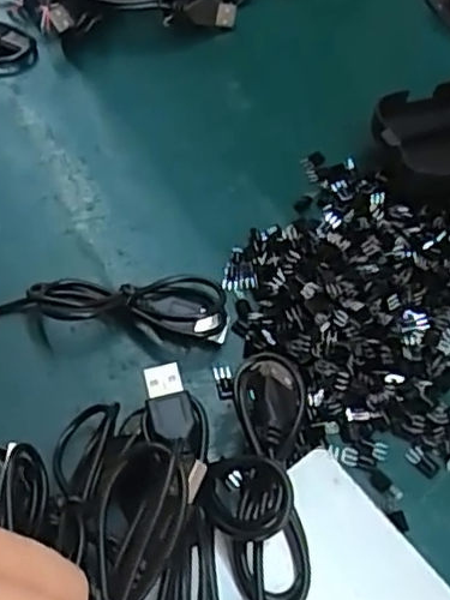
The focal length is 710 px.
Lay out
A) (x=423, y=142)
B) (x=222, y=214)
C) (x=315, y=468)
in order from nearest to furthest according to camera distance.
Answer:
(x=315, y=468) < (x=222, y=214) < (x=423, y=142)

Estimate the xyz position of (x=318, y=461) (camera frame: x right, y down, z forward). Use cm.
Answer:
(2.9, 5.1, 23.5)

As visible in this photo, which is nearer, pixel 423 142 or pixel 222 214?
pixel 222 214

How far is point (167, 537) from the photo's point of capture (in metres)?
0.199

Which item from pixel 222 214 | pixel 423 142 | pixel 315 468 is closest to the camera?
pixel 315 468

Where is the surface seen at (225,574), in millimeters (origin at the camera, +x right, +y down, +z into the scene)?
(-1, 78, 212)

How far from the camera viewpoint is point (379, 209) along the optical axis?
326 mm

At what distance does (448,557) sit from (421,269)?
4.50 inches

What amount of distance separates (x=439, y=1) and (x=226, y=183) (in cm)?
20.0

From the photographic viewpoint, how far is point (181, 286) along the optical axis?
295 mm

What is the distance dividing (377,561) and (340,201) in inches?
6.42

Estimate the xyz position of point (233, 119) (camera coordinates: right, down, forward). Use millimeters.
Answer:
(4, -92, 353)

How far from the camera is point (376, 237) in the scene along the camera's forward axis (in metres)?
0.314

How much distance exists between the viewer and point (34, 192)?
12.36 inches

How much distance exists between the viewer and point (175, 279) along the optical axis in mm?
295

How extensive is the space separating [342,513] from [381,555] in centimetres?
1.5

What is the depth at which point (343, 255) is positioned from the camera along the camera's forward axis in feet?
1.003

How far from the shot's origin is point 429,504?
270 mm

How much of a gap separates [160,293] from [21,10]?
19.6cm

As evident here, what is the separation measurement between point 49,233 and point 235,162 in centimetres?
9.6

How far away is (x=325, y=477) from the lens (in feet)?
0.763

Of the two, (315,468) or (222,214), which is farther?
(222,214)
